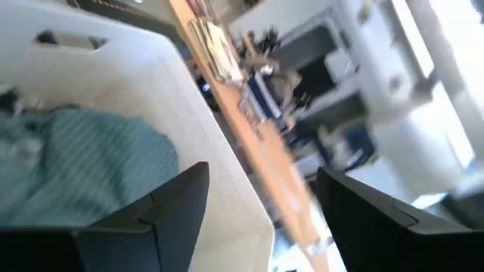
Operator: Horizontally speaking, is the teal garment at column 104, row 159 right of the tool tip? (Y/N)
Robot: N.
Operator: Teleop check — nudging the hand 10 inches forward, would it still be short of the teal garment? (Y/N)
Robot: N.
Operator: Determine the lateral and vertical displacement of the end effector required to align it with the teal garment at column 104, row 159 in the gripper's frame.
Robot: Left: 6.0 inches / down: 2.2 inches.
